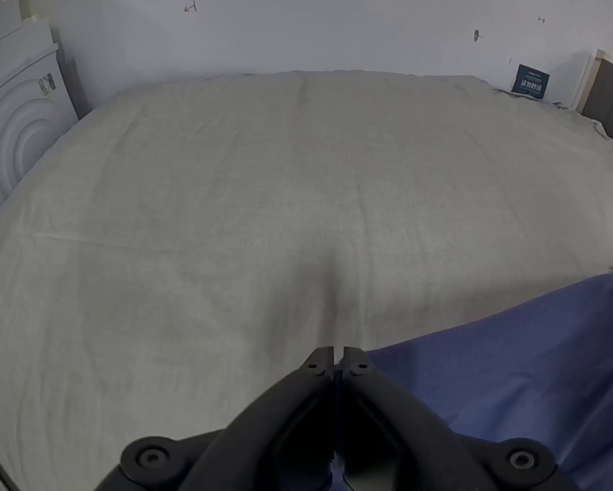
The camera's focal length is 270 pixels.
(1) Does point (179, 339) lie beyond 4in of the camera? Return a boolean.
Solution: True
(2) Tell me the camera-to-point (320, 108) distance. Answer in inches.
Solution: About 19.5in
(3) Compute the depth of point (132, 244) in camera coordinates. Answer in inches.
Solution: About 11.7in
